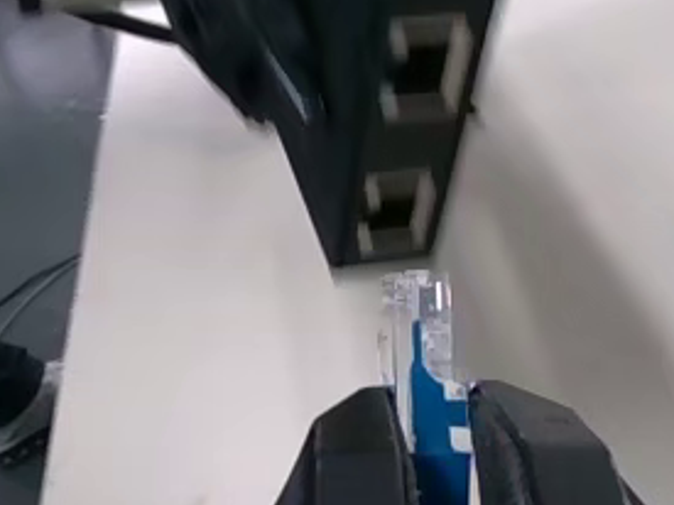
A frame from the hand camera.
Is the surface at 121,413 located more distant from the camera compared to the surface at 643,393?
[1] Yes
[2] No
1
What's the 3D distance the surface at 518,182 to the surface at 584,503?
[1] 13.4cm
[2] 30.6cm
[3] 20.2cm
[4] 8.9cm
3
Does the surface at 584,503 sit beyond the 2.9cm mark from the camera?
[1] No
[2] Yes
2
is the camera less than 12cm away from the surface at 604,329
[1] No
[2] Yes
1
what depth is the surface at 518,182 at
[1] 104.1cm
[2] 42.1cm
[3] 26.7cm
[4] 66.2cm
3
